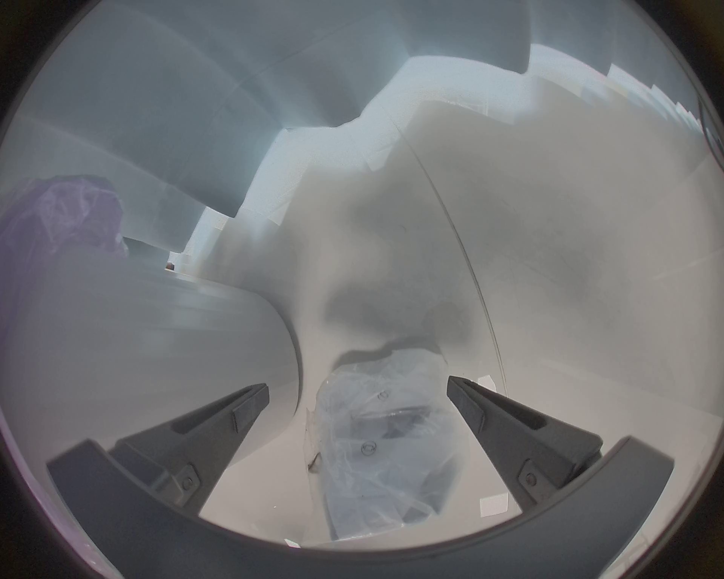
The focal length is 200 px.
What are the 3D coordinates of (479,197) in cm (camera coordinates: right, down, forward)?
(9.7, -7.6, 13.6)

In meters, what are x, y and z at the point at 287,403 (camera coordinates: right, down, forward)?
(-0.067, 0.102, 0.157)

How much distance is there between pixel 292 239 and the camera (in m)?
0.210

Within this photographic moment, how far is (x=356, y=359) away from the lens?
161 mm

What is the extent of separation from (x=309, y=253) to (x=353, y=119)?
5.81 inches

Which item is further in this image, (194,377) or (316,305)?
(316,305)

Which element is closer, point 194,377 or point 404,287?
point 194,377

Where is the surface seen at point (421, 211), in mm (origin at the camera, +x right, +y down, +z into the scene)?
(51, -67, 155)

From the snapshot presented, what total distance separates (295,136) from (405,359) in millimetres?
319

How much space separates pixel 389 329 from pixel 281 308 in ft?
0.393

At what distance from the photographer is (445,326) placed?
13.6 centimetres

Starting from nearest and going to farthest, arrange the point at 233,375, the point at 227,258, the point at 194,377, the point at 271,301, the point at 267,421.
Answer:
the point at 194,377
the point at 233,375
the point at 267,421
the point at 271,301
the point at 227,258

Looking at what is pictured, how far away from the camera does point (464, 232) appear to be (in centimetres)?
13.8

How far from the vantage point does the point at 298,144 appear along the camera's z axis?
0.232 m

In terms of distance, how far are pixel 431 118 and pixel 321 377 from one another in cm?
29.3

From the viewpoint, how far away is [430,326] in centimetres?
14.0

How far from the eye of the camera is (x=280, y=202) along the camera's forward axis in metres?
0.231

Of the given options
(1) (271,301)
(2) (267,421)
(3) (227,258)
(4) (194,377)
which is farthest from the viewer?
(3) (227,258)

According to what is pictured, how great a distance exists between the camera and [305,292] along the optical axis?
19.2cm

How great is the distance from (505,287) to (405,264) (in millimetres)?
79

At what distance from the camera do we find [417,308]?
146 millimetres

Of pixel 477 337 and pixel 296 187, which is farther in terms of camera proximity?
pixel 296 187

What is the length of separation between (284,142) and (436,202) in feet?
0.800
